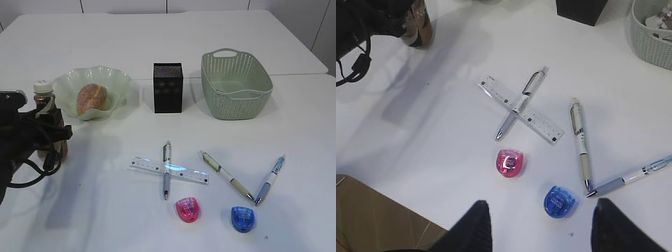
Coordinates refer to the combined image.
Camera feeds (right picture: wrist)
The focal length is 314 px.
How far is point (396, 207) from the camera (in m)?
1.28
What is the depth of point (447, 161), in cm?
49.7
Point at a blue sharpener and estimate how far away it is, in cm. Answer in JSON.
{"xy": [560, 201], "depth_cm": 43.0}
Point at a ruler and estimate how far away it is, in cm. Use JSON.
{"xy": [541, 124], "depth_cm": 49.2}
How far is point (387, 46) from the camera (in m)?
0.60
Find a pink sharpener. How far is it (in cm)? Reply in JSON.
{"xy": [510, 162], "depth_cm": 46.0}
